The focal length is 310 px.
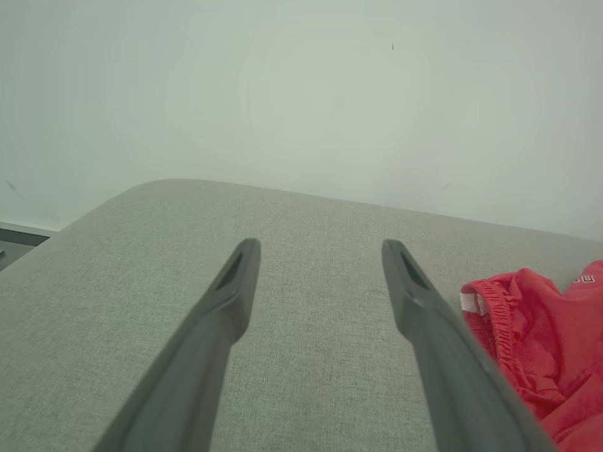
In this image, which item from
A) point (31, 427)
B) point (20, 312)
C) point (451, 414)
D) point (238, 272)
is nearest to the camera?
point (451, 414)

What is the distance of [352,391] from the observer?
0.212 metres

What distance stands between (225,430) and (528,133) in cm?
73.4

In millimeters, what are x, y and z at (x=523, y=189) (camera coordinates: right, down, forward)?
(490, -80, 654)

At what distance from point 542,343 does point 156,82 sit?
0.741m

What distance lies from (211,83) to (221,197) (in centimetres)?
29.9

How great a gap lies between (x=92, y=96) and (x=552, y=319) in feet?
2.781

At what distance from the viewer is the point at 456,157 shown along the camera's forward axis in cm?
64.0

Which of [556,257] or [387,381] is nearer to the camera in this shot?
[387,381]

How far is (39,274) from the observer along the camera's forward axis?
0.958ft

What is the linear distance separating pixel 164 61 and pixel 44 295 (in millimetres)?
524

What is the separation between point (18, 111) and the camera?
688 millimetres

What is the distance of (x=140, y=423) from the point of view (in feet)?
0.172

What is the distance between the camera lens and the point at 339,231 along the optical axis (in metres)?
0.393

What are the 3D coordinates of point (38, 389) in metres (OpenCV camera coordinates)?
(-0.173, 0.108, 0.193)

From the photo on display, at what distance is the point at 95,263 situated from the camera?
306mm

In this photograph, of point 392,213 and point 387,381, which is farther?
point 392,213

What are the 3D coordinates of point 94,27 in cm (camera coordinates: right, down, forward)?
(-40.3, -38.9, 60.2)

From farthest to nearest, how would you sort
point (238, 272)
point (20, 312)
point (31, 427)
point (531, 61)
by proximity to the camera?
1. point (531, 61)
2. point (20, 312)
3. point (31, 427)
4. point (238, 272)

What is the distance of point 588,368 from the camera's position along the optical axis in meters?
0.214

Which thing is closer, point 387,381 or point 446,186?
point 387,381

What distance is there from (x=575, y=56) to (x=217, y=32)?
2.203 feet

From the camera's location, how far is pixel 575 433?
16.5 centimetres
